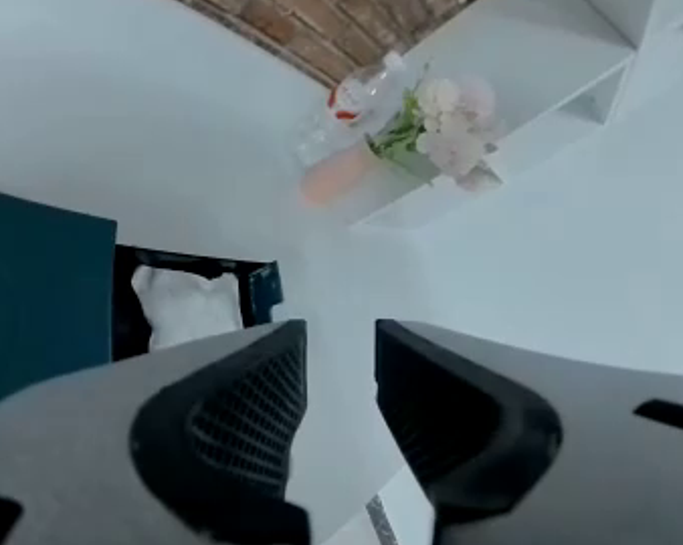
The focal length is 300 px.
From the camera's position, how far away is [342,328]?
1.539 feet

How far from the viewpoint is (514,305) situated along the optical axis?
25.15 inches

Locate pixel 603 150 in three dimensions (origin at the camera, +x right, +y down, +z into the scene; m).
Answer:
(0.534, -0.206, 0.470)

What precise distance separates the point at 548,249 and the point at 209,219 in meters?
0.637

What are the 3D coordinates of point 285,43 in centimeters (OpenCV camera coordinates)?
(-9.9, -38.9, 41.9)

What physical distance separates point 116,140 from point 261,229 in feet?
0.667

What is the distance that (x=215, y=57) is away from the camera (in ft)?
1.045

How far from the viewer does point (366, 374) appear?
491 millimetres

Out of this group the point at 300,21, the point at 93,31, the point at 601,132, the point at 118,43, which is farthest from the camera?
the point at 601,132

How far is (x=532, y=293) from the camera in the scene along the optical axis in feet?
2.014

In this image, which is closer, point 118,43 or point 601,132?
point 118,43

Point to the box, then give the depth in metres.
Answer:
[259, 285], 0.305 metres

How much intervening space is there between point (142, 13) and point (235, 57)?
14.0cm

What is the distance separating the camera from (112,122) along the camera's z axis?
24.9cm

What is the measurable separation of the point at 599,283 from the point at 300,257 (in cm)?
60.4

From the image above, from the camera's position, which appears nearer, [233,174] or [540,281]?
[233,174]

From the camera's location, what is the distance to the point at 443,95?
0.865 feet

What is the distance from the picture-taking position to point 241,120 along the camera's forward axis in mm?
384
